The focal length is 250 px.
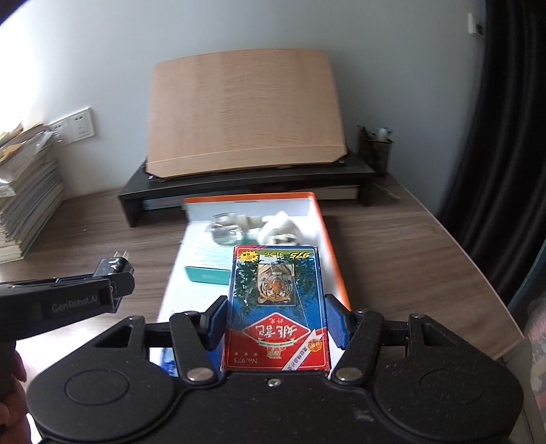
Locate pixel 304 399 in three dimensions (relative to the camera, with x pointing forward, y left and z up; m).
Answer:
(0.049, -0.007, -0.036)

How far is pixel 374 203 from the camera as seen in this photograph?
499 mm

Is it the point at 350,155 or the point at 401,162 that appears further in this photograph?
the point at 401,162

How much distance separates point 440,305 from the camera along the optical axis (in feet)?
0.967

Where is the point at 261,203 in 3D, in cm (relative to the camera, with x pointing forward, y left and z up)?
(44.1, 1.9, 6.2)

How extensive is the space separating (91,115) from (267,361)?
70.3cm

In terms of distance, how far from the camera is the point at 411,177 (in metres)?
0.707

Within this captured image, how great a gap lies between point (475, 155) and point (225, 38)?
0.760m

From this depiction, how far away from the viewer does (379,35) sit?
44.1 centimetres

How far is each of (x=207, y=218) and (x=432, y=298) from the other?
395 millimetres

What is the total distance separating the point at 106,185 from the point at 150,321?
1.693 ft

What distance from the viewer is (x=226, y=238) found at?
35.5 centimetres

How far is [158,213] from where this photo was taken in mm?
491

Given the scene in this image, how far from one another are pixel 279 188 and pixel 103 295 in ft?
1.267

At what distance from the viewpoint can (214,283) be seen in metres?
0.339

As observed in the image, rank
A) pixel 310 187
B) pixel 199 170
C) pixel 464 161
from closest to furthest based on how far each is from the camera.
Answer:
pixel 199 170
pixel 310 187
pixel 464 161

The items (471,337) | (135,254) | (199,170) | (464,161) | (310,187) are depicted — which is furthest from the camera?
(464,161)

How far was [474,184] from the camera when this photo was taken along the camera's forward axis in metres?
0.611

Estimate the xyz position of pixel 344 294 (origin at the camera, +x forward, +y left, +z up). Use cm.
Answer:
(26.5, -7.7, -5.9)

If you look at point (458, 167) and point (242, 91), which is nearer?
point (242, 91)

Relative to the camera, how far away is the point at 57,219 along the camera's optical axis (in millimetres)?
503

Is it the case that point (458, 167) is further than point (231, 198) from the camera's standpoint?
Yes

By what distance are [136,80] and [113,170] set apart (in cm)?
25.4
